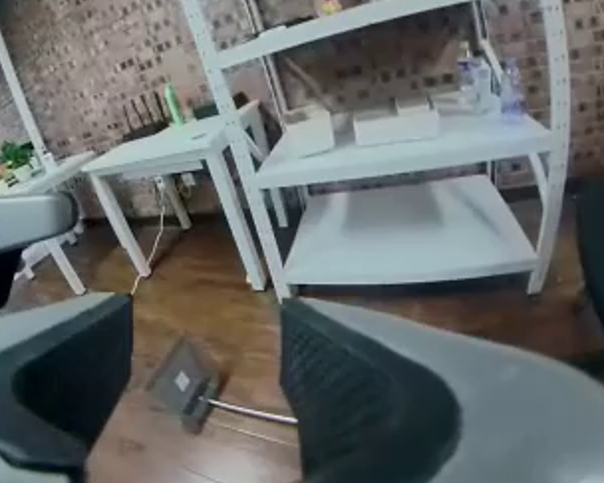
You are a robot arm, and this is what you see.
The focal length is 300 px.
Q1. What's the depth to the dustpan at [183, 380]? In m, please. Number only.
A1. 1.007

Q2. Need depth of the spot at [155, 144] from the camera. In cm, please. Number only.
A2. 122.6

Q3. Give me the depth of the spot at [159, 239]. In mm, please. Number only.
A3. 1988

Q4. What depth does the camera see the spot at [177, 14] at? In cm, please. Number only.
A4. 118.9

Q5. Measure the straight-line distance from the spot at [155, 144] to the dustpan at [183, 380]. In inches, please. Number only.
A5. 39.5

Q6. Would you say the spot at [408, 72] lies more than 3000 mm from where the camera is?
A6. Nope

